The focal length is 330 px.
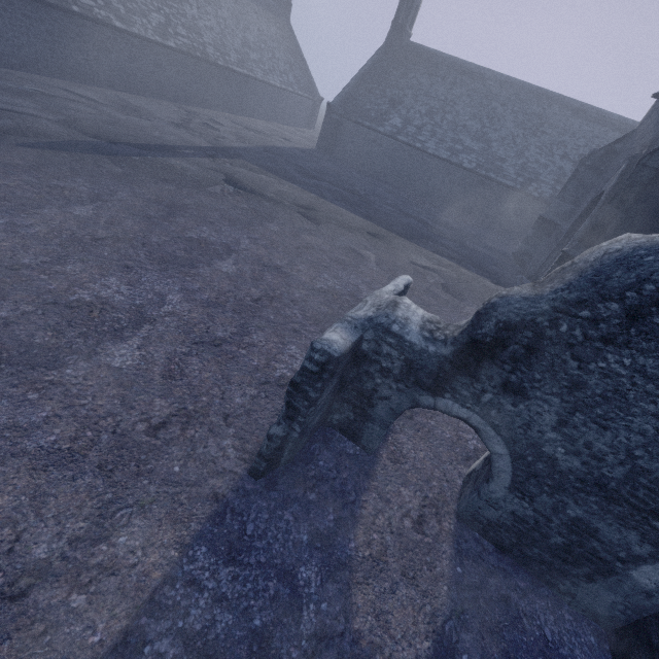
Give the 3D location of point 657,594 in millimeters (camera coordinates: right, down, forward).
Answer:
(3270, 2644, 3285)

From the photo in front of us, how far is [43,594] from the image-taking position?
8.27 feet

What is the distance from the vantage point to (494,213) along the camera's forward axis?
75.7 feet

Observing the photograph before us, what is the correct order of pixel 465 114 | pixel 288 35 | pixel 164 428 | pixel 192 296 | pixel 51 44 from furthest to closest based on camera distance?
pixel 288 35 > pixel 465 114 > pixel 51 44 > pixel 192 296 > pixel 164 428

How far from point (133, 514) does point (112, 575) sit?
1.58ft

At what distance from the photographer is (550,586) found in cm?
386

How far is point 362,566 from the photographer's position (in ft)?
11.2

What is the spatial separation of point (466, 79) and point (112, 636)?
3313 centimetres

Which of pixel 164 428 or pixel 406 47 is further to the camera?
pixel 406 47

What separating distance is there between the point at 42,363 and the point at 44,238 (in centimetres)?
331

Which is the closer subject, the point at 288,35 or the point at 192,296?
the point at 192,296

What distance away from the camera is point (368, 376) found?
4.00m

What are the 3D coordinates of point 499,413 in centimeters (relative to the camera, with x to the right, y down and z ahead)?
(178, 88, 345)

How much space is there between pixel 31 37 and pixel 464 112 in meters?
25.3

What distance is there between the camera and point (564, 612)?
146 inches

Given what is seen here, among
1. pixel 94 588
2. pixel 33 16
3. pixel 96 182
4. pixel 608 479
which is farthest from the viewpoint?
pixel 33 16

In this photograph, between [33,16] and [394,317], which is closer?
[394,317]

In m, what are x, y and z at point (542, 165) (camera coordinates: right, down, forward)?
(14.34, -11.07, 22.22)

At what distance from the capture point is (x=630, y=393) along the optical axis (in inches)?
111

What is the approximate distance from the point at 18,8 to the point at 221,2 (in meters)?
17.3

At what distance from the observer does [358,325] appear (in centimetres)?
376

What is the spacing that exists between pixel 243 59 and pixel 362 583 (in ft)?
113

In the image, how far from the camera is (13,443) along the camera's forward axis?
10.7 ft
